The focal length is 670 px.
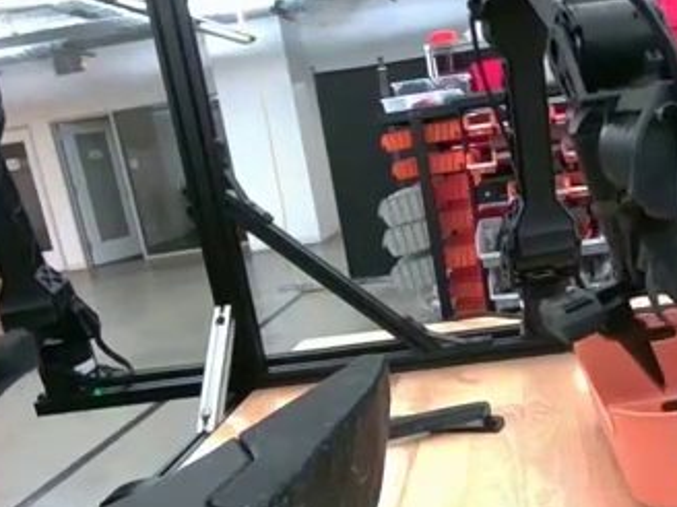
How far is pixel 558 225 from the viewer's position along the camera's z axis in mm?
676

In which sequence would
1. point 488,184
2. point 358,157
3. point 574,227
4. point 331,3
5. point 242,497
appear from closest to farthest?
point 242,497 → point 574,227 → point 488,184 → point 358,157 → point 331,3

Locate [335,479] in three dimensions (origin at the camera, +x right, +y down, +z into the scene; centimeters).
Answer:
(0.0, 2.6, 7.8)

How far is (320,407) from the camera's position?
0.086m

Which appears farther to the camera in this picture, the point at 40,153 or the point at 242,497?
the point at 40,153

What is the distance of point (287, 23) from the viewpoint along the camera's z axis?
193.23 inches

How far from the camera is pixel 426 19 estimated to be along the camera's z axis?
469.5 centimetres

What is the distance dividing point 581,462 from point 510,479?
0.181 ft

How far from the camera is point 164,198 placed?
5172 mm

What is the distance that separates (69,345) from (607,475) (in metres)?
0.662

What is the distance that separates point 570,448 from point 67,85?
5.246 metres

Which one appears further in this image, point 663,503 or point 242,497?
point 663,503

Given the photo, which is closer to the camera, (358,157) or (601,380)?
(601,380)

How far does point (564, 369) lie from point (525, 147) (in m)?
0.233

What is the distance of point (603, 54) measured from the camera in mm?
401

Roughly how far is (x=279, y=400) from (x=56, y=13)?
5.056 meters

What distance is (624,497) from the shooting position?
1.381 feet

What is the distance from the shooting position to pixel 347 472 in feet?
0.270

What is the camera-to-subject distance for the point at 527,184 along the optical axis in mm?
669

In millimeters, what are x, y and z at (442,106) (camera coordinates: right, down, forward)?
(396, -554, 2504)

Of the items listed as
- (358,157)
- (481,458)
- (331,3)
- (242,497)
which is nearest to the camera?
(242,497)

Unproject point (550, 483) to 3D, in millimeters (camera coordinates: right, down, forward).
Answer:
(153, 168, 464)

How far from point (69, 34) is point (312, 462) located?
220.02 inches
